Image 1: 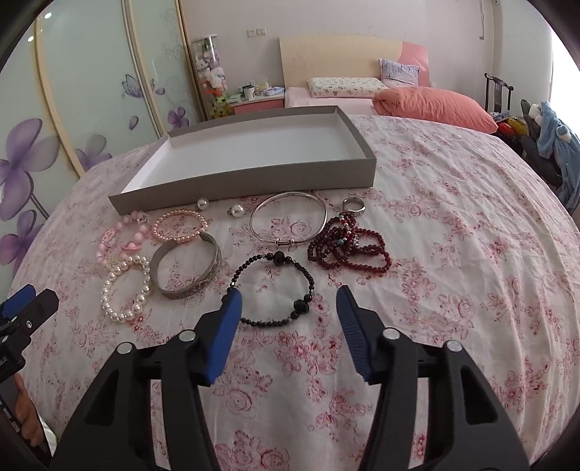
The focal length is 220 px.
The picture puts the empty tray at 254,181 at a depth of 21.4cm.
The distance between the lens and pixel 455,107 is 80.0cm.
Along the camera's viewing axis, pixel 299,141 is 30.5cm out.
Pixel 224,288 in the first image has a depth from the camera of 15.9cm.
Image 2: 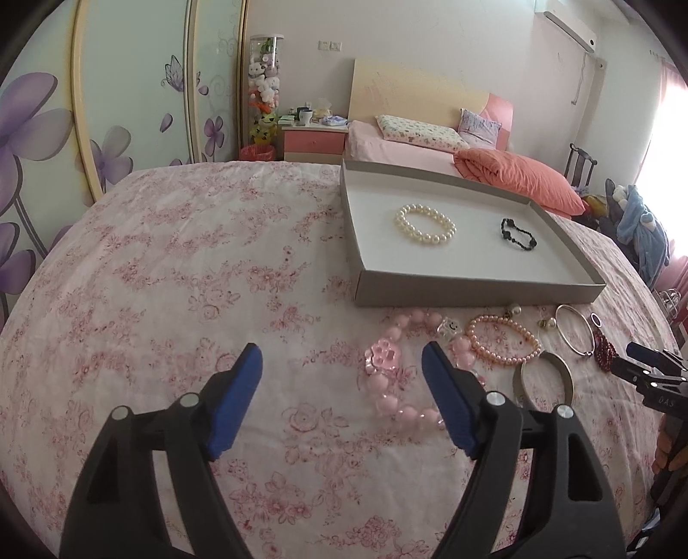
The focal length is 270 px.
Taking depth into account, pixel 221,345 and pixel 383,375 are 10.2cm apart.
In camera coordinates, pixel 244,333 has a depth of 16.1cm.
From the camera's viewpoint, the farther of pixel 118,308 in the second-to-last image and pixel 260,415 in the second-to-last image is pixel 118,308 in the second-to-last image.
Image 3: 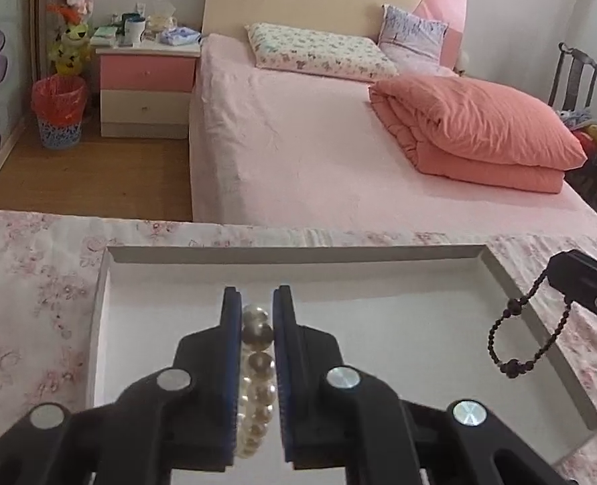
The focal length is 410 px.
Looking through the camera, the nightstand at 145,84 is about 163.2cm away.
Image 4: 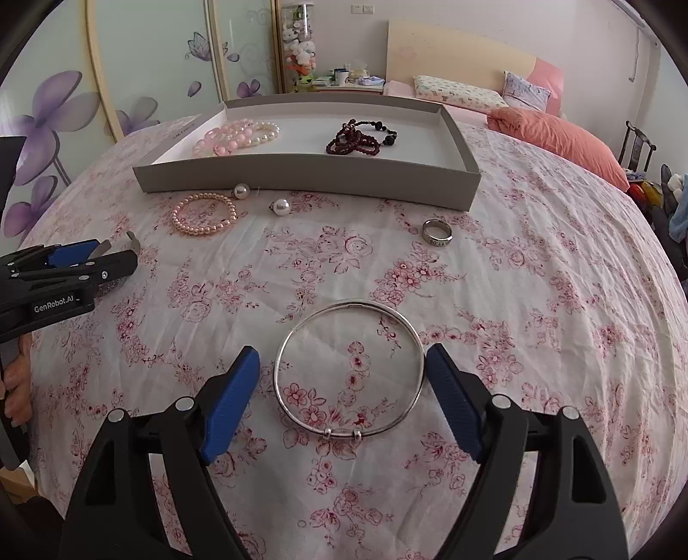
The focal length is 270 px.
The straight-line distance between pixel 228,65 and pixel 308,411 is 178.6cm.
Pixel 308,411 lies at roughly 10.5cm from the camera.
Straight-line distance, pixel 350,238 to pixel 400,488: 14.2cm.
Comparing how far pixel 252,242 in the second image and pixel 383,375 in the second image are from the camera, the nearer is pixel 383,375 in the second image.
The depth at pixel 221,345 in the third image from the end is 15.2cm.
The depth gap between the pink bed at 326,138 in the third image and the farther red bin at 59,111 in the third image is 25.1cm.
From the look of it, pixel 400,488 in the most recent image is 8.3cm from the camera.
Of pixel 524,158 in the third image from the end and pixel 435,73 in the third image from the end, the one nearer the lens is pixel 524,158 in the third image from the end.
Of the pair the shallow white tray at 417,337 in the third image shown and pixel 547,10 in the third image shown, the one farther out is pixel 547,10 in the third image shown.
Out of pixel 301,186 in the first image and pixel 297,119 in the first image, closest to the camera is pixel 301,186 in the first image.
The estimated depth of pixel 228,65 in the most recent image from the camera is 108.2cm.
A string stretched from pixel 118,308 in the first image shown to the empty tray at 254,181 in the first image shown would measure 18.0cm.
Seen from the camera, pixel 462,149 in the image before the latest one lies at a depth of 110.8cm.
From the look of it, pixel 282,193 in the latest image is 19.9cm from the camera.
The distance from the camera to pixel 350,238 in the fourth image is 16.8cm.
